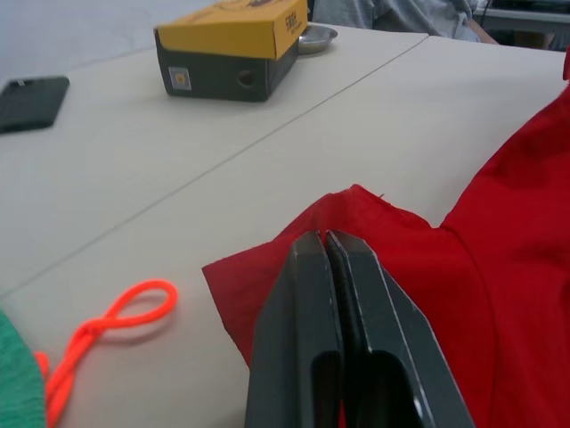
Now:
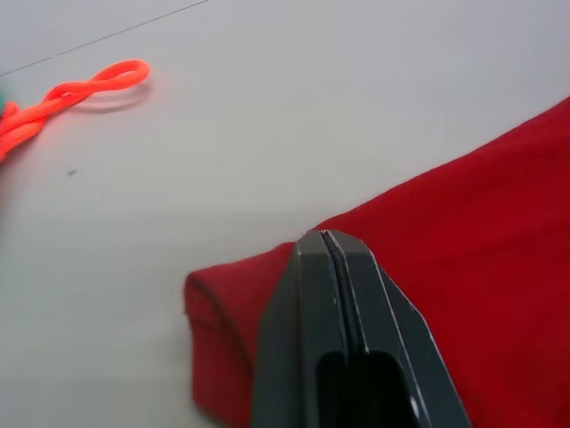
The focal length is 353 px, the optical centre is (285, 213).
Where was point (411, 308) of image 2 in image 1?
on the gripper
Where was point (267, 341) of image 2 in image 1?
on the gripper
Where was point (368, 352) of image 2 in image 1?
on the gripper
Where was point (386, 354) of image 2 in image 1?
on the gripper
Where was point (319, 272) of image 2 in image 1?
on the gripper
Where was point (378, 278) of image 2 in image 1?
on the gripper
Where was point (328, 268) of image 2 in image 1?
on the gripper
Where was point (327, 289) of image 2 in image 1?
on the gripper
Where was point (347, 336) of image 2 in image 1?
on the gripper
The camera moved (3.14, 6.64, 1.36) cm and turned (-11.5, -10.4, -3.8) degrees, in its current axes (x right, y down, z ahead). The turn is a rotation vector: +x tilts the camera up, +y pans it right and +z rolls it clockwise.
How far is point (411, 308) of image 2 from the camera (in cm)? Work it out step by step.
Match in image 1: it moves with the camera, so can't triangulate
Depth by eye ≈ 6.5 cm
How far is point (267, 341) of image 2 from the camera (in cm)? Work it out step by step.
Match in image 1: it moves with the camera, so can't triangulate
Depth by eye ≈ 6.1 cm
